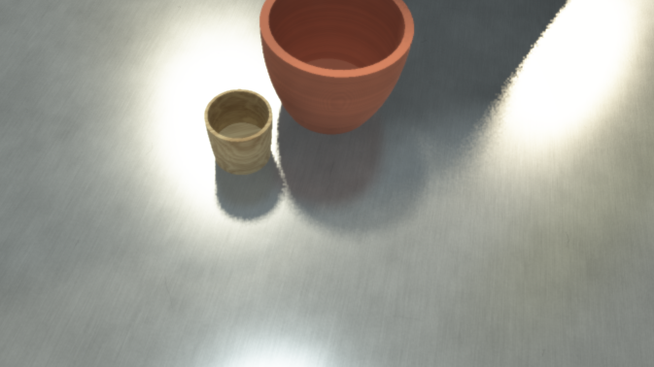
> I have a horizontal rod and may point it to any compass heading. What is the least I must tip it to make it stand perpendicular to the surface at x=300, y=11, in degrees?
6
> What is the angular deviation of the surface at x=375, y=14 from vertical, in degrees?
5
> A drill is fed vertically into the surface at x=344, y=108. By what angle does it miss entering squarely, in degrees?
81
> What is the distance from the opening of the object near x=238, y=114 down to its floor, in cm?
2.4
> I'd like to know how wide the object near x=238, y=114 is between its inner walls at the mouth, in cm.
3.0
